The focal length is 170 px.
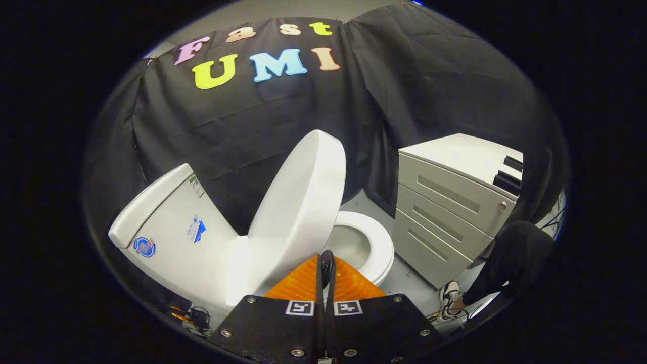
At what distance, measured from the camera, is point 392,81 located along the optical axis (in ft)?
2.628

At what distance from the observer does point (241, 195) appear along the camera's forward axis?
922mm

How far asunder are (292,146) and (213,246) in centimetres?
78.5

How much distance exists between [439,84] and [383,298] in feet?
3.405

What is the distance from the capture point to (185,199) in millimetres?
275

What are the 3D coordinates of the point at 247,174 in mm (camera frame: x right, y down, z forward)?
(-475, -95, 897)

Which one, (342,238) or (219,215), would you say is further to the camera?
(342,238)

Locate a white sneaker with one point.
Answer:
(448, 299)

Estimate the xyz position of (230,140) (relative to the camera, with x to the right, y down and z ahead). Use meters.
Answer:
(-0.557, -0.314, 0.794)

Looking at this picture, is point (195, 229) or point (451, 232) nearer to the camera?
point (195, 229)

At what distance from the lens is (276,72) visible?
0.746 m

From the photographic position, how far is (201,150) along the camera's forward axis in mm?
732

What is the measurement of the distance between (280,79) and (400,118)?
802mm

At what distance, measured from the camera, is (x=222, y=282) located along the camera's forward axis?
0.257 m

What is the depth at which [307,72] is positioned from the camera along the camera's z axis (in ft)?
2.689

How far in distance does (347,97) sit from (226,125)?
2.674 ft

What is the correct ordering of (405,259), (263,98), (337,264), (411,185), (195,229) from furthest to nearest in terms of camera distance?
(263,98)
(405,259)
(411,185)
(195,229)
(337,264)

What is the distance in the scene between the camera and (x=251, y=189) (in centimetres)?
93.7
